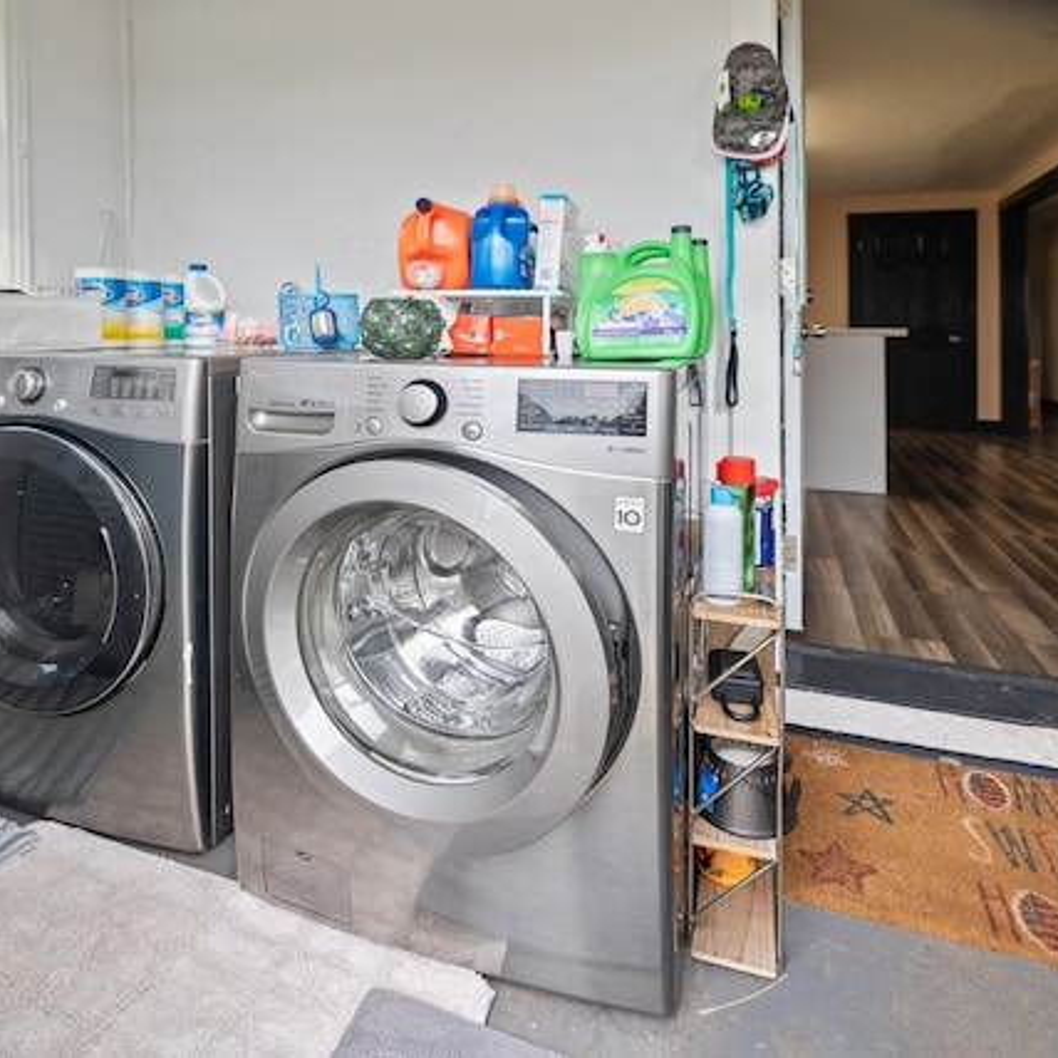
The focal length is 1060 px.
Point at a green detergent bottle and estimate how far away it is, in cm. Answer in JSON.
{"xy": [642, 303], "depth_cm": 192.5}
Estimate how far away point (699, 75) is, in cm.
261.4
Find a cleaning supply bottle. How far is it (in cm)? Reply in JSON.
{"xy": [747, 509], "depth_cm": 189.6}
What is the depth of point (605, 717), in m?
1.557
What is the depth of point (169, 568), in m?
1.962
